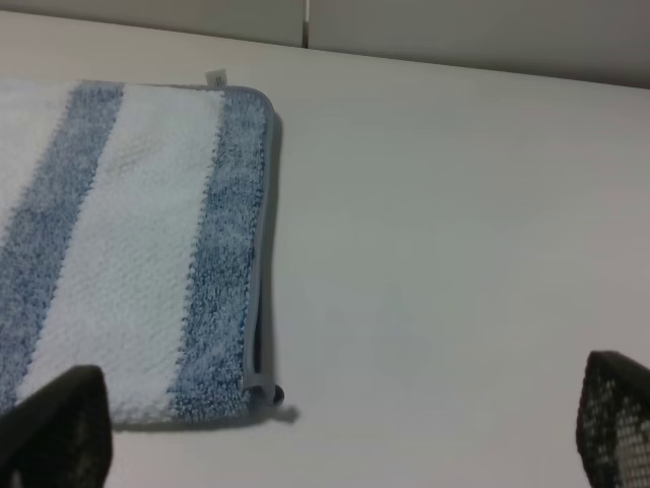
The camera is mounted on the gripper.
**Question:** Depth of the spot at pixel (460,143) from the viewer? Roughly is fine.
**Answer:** The distance from the camera to the spot at pixel (460,143) is 58 centimeters.

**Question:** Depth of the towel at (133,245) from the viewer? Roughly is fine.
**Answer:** The distance from the camera to the towel at (133,245) is 45 centimeters.

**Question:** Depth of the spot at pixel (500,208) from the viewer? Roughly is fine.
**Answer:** The distance from the camera to the spot at pixel (500,208) is 52 centimeters.

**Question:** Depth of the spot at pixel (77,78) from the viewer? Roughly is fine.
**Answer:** The distance from the camera to the spot at pixel (77,78) is 60 centimeters.

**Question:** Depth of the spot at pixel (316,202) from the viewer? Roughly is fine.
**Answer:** The distance from the camera to the spot at pixel (316,202) is 51 centimeters.

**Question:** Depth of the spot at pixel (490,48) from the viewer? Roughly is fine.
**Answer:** The distance from the camera to the spot at pixel (490,48) is 64 centimeters.

